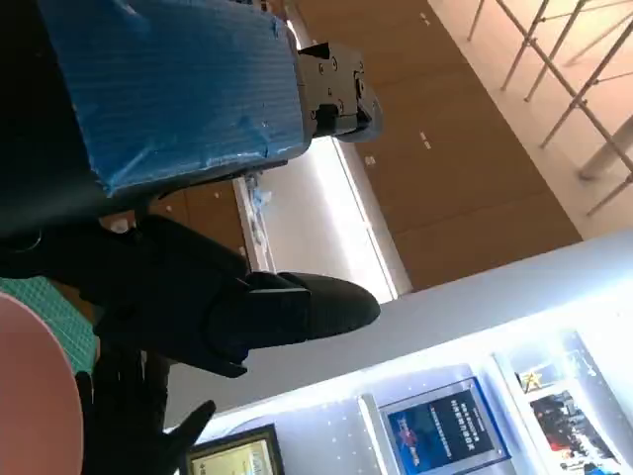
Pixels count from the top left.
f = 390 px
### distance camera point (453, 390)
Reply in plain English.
Point (453, 390) lies at roughly 42.1 in from the camera.

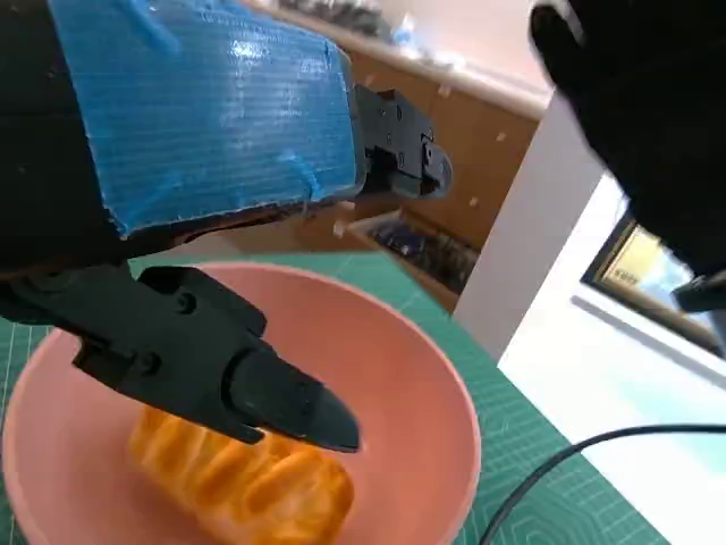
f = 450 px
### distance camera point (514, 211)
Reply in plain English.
Point (514, 211) lies at roughly 37.5 in from the camera.

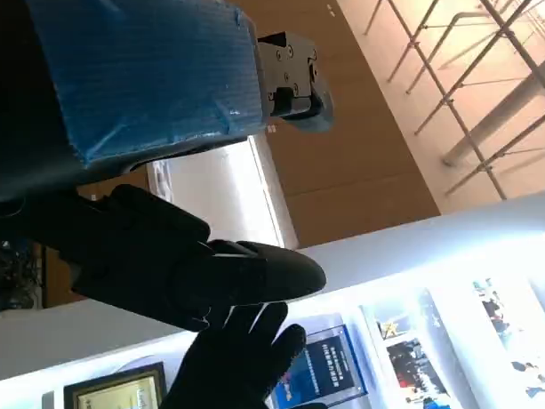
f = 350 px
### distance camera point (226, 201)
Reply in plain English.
Point (226, 201) lies at roughly 86.3 in from the camera.

